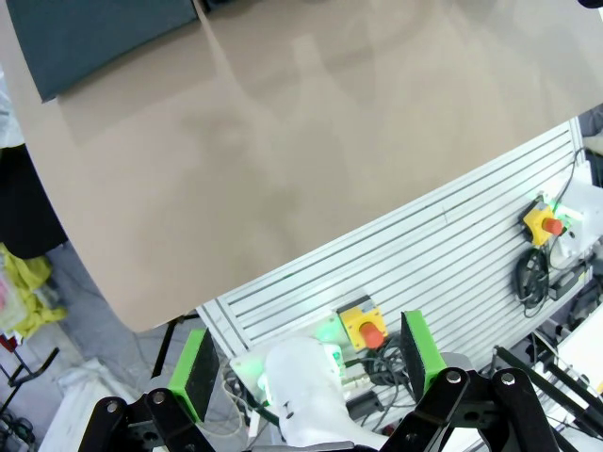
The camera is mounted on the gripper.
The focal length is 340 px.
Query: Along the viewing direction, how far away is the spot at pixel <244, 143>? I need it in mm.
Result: 427
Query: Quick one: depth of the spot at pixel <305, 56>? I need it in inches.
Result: 16.2
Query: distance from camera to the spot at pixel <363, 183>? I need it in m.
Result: 0.472
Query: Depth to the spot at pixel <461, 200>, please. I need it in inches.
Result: 26.4
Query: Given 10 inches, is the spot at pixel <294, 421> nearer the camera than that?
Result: No
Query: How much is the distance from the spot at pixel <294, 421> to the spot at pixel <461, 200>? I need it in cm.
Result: 53.8
